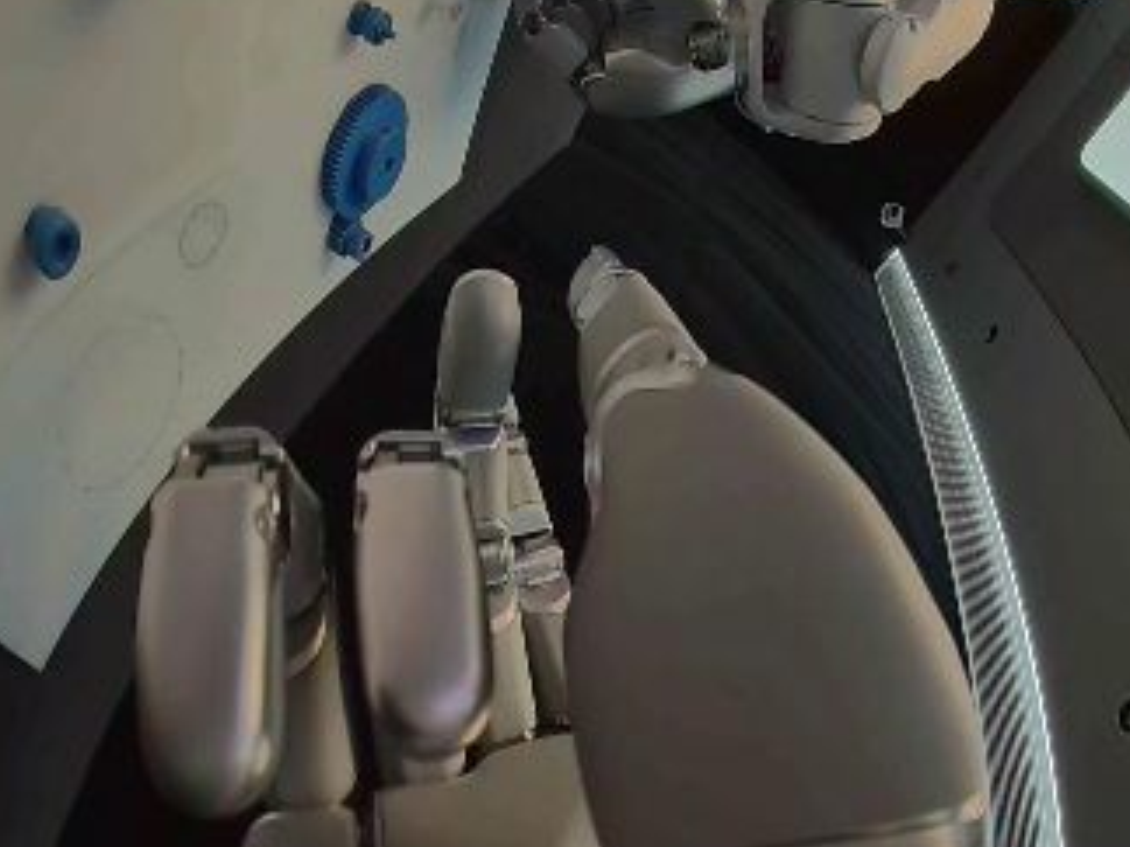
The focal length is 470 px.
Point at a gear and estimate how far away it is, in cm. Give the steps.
Location: (365, 148)
Edges: (334, 250), (387, 90)
Size in the image = sqrt((387 - 334)^2 + (250 - 90)^2) = 169 px
True size ≈ 7.7 cm
Distance from the camera = focal length * true size / size in the image = 470 * 7.7 / 169 = 21.4 cm
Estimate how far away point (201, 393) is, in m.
0.177
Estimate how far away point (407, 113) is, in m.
0.248
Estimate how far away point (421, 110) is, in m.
0.263
